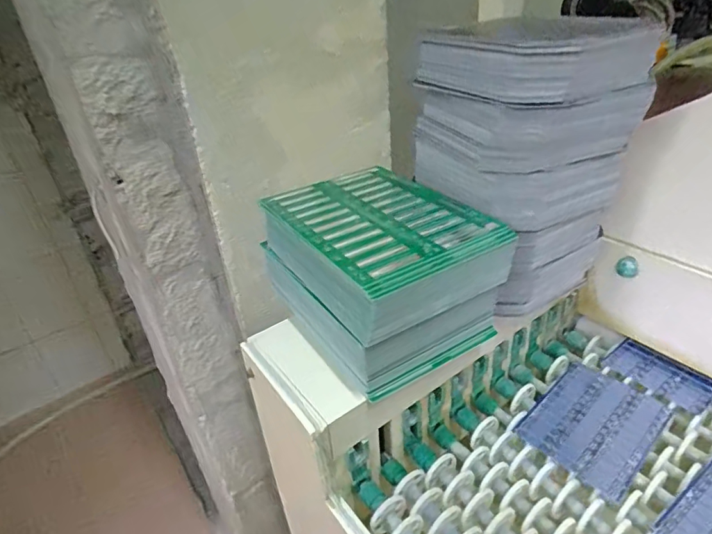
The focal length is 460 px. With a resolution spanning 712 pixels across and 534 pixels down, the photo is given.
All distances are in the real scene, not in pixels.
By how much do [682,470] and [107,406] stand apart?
2.159m

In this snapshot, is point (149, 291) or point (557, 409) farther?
point (149, 291)

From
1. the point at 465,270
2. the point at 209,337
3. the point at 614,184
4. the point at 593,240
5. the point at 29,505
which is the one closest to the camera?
the point at 465,270

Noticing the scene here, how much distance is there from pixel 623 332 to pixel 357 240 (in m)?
0.400

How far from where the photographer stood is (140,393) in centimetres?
203.2

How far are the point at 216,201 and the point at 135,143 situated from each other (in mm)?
133

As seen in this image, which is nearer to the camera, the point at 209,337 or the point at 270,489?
the point at 209,337

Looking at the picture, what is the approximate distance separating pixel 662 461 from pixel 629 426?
0.040 metres

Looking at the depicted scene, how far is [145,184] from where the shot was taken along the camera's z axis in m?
0.635

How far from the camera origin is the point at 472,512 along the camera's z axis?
43.6cm

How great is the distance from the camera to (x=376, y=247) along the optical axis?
399mm

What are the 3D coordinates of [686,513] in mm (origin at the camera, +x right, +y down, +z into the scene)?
(288, 216, 407)

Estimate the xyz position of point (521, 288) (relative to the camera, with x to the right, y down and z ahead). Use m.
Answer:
(0.171, 0.022, 0.475)

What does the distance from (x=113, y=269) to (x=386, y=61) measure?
1.833m

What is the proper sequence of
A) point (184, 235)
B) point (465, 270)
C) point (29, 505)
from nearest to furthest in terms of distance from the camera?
point (465, 270), point (184, 235), point (29, 505)

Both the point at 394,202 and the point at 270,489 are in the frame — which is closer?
the point at 394,202

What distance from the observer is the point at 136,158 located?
2.015 ft

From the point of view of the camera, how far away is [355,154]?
81.4 cm

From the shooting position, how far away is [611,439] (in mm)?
473

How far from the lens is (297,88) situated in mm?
720

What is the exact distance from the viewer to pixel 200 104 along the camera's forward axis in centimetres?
61.5

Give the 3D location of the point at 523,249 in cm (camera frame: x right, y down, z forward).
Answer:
(16.1, -1.7, 44.4)

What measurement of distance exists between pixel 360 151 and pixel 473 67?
1.409 feet
